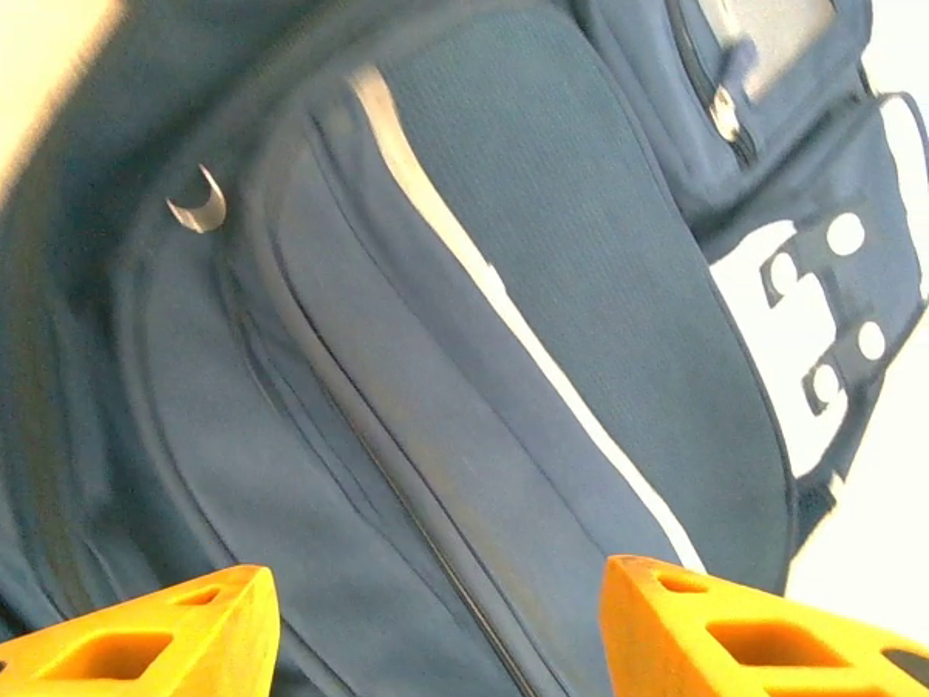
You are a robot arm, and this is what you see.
**Question:** Quick check: fingertips to the bag at [428, 397], along the approach axis, how far? Reply in plain English.
**Answer:** Roughly 99 mm ahead of the tips.

